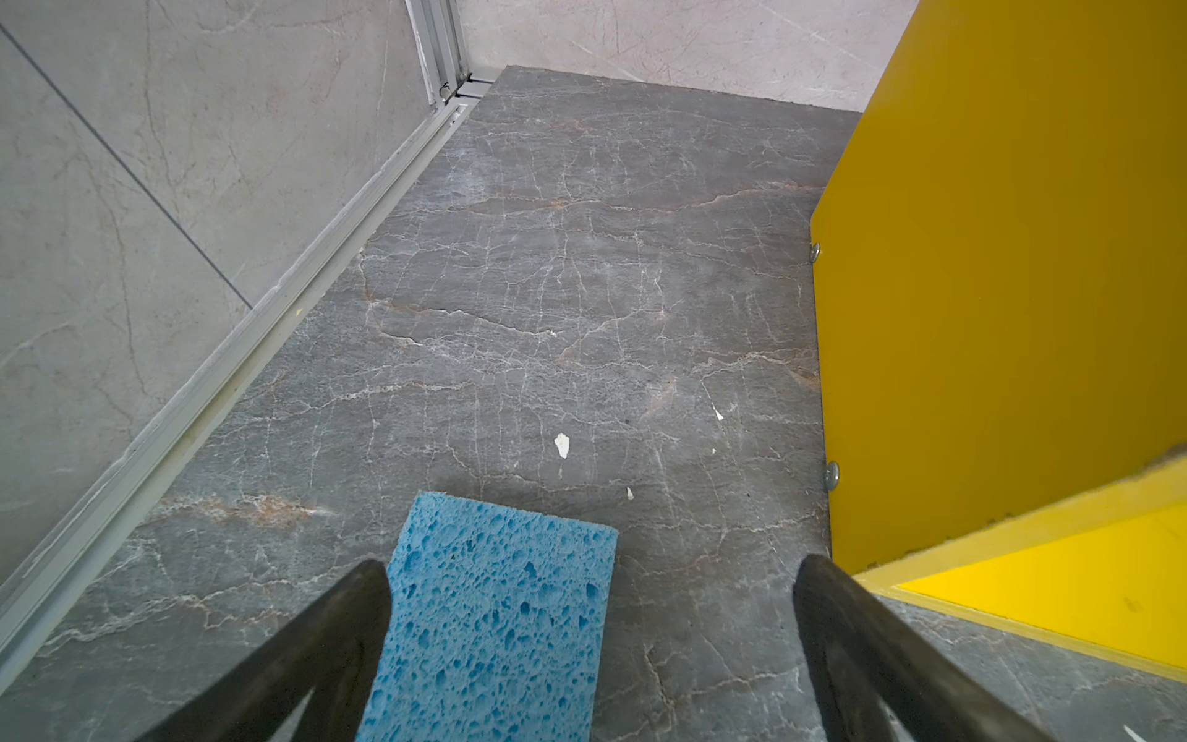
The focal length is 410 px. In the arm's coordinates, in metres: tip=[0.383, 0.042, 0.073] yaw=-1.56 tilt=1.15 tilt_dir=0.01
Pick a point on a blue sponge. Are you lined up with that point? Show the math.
Blue sponge: pixel (501, 575)
Spot straight below the gripper: (589, 625)
Offset right in the image ≈ -0.030 m
Offset up in the image ≈ 0.013 m
Image right, in the arm's axes = (cos(yaw), sin(yaw)) = (cos(-1.56), sin(-1.56)) = (0.011, -1.000)
Image up, in the arm's axes = (-sin(yaw), cos(yaw)) = (1.000, 0.011)
Move = offset right · image right + offset up · image up = -0.030 · (0.011, -1.000) + 0.013 · (1.000, 0.011) = (0.013, 0.030) m
Goal = tip + move = (0.383, 0.042) + (0.013, 0.030) = (0.396, 0.072) m
Distance to move = √(0.013² + 0.030²) = 0.033 m
Lined up (within 0.02 m)? 0.033 ≥ 0.02, so no
